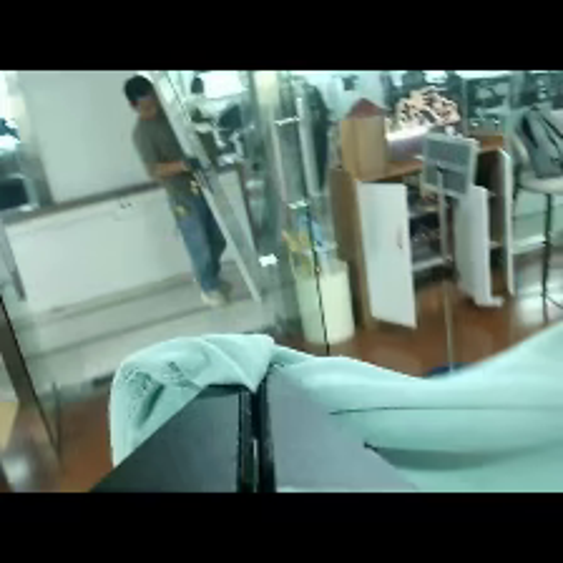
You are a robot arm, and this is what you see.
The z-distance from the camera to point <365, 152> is 2895 mm.
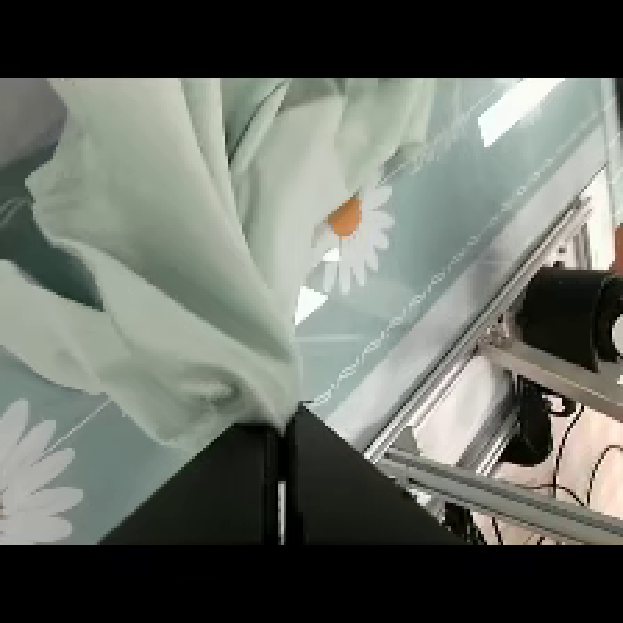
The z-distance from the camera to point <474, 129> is 608 mm.
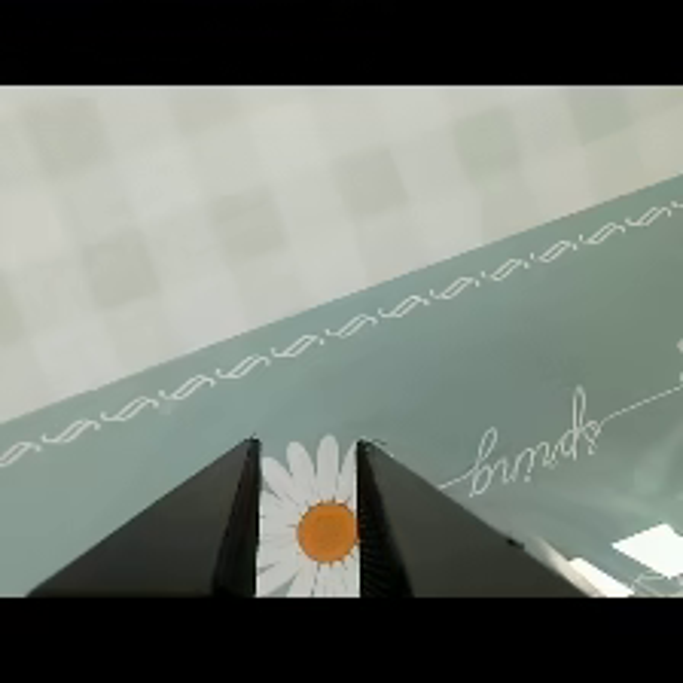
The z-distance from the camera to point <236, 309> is 426 mm.
